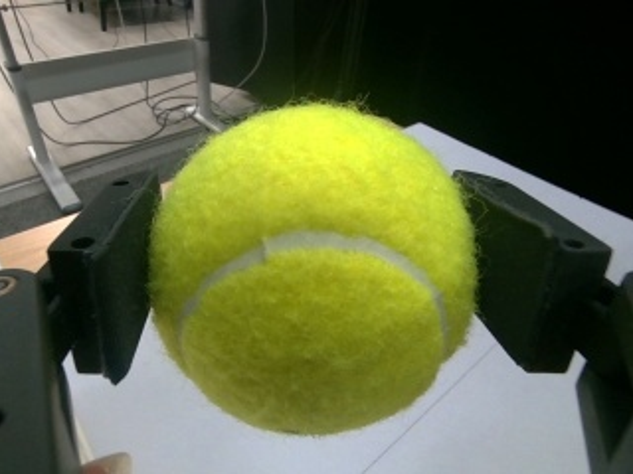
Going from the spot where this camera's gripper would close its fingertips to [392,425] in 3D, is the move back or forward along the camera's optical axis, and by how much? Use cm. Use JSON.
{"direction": "forward", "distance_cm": 19.3}

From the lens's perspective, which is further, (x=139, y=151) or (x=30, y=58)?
(x=30, y=58)

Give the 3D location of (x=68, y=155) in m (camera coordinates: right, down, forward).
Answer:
(-1.070, -0.354, 1.753)

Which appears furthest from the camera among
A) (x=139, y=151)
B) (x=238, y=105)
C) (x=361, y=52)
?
(x=238, y=105)

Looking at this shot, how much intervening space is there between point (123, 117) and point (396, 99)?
1.361m

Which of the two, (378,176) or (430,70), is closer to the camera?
(378,176)

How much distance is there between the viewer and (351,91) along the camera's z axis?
1.644m

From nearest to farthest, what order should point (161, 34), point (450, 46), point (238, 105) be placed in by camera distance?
point (450, 46)
point (238, 105)
point (161, 34)

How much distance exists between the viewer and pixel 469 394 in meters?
0.330

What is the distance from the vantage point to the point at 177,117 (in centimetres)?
212.5

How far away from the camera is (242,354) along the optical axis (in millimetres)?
77

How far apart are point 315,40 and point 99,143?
1.051m

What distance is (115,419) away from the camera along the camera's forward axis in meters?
0.277

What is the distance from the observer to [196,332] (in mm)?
80

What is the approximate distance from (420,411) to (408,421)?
0.013 m

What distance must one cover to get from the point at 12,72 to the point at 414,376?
5.939ft

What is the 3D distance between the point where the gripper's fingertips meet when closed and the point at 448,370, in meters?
0.281

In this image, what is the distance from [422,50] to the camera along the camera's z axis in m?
1.429

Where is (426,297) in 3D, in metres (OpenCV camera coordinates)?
(0.019, 0.011, 0.079)

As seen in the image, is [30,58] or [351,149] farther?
[30,58]

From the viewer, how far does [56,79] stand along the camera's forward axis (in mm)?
1518

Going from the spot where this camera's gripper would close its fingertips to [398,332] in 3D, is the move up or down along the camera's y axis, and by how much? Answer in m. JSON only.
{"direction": "down", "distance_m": 0.021}

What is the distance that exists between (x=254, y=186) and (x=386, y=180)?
0.024 m

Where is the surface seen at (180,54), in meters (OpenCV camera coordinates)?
(-0.603, -0.815, 1.857)

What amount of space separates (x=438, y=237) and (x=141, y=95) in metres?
2.570

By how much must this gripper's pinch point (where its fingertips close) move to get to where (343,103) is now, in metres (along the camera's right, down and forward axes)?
(0.105, -0.510, 1.563)

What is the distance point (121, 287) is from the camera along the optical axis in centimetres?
8.0
